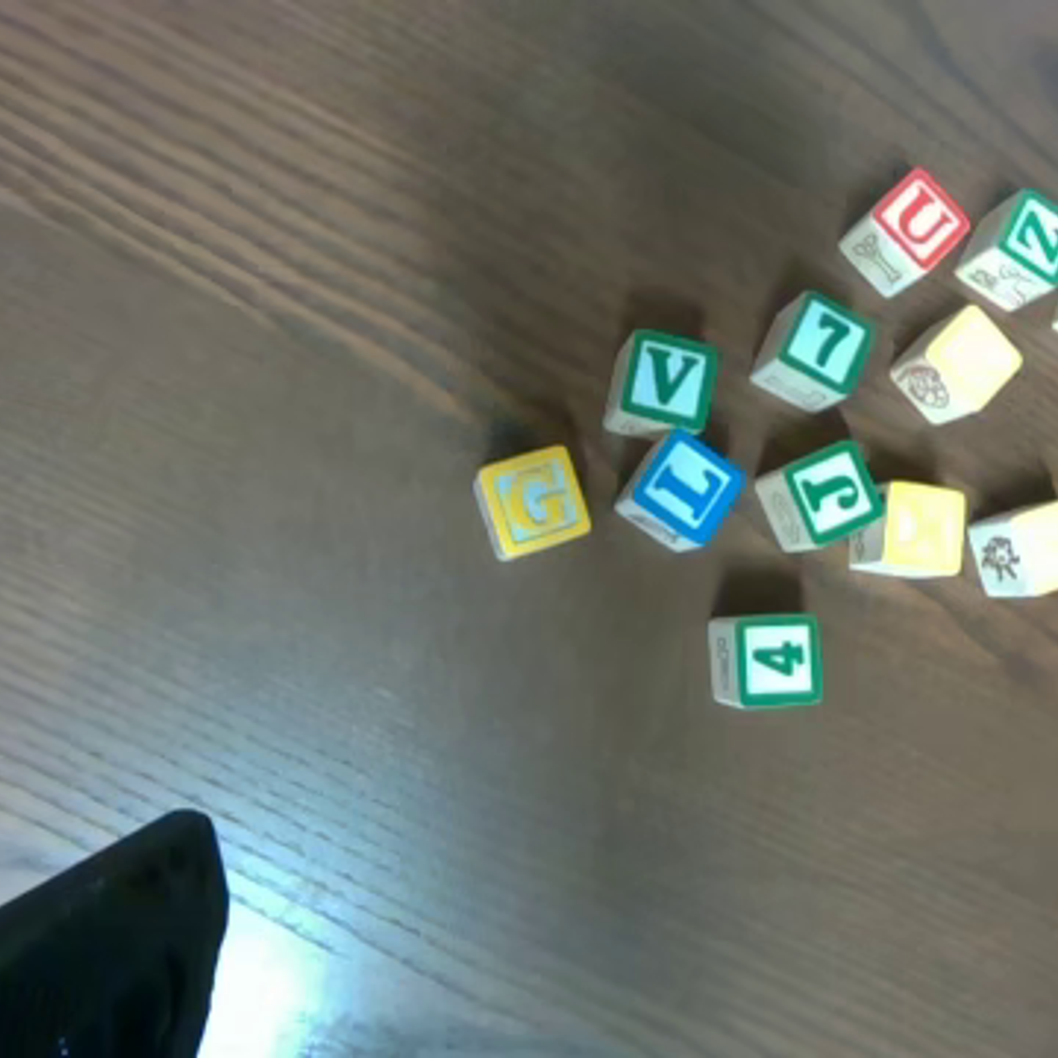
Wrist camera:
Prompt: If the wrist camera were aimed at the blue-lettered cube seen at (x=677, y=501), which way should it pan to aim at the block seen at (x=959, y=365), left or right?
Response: right

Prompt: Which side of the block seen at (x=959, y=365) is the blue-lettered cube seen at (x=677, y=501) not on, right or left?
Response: right

